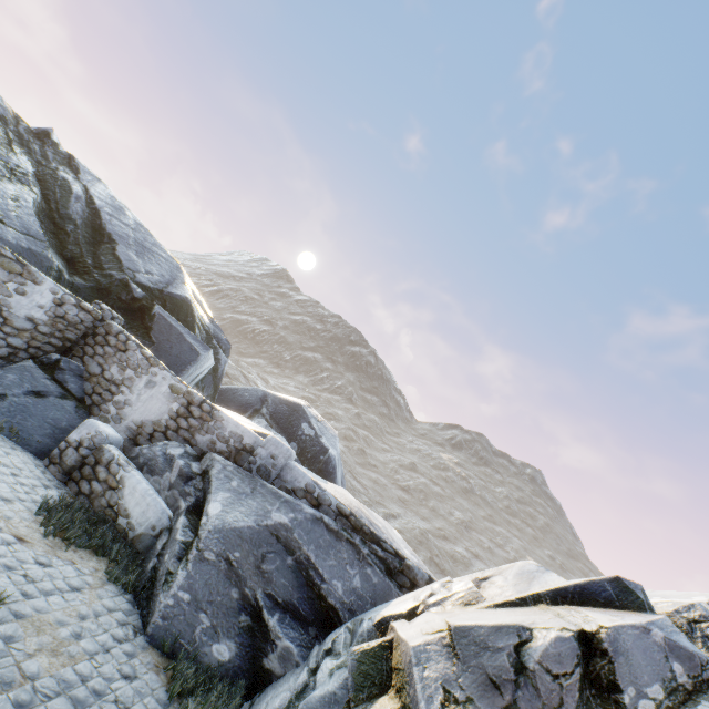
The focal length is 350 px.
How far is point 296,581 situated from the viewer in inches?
244

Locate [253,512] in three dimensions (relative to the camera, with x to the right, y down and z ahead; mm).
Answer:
(-1831, 2851, 6402)

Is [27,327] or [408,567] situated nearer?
[408,567]

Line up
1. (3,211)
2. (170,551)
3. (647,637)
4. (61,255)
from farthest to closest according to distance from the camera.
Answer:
1. (61,255)
2. (3,211)
3. (170,551)
4. (647,637)

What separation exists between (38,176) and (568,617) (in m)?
19.0

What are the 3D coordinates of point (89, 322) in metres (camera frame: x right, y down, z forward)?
(-7.01, -0.83, 9.37)

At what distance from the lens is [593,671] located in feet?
11.7

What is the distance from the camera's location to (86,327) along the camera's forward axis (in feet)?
30.8

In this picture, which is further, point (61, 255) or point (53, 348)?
point (61, 255)

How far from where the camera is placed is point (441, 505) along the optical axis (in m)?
55.0

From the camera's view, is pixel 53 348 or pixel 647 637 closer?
pixel 647 637

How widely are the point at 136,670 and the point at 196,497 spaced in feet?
9.17

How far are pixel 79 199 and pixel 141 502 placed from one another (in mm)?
12218

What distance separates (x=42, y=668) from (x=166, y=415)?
5.35 meters

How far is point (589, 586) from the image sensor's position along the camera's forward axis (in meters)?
4.73

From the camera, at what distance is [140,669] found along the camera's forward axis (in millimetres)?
4508

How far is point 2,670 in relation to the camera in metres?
3.42

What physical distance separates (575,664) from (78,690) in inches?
202

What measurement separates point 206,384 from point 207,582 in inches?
499

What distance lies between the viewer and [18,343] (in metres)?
8.27

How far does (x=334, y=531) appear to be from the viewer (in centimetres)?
675

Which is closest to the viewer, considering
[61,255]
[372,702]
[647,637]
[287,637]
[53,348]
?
[647,637]

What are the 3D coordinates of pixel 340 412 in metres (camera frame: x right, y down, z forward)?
(-2.75, 11.57, 70.50)
